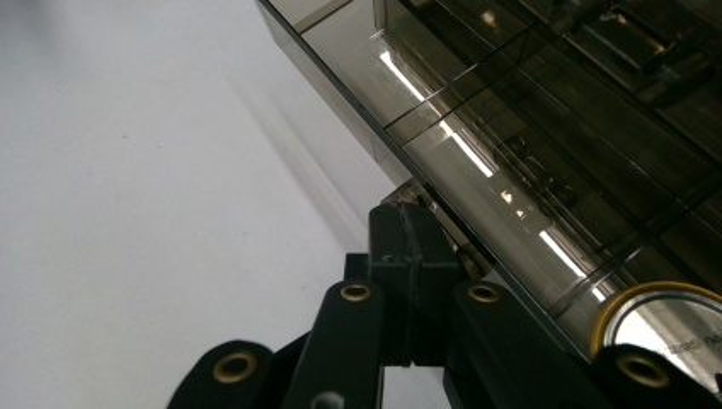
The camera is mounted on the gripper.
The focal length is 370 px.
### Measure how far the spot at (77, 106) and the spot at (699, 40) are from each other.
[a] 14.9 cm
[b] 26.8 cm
[b]

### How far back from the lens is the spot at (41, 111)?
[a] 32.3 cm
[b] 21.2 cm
[b]

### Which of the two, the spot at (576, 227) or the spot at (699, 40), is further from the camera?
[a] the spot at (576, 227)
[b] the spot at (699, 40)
[a]

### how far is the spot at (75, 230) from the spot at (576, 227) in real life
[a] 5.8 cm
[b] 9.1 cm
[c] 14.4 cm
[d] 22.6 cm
[d]

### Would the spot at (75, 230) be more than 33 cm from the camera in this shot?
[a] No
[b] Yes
[a]

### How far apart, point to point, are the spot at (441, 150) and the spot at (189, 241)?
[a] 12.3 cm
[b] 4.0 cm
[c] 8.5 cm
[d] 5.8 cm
[a]

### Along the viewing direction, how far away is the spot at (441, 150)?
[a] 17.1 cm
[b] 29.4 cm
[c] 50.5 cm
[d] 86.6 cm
[a]

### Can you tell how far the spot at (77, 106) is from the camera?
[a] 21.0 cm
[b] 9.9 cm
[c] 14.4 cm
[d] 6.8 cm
[a]

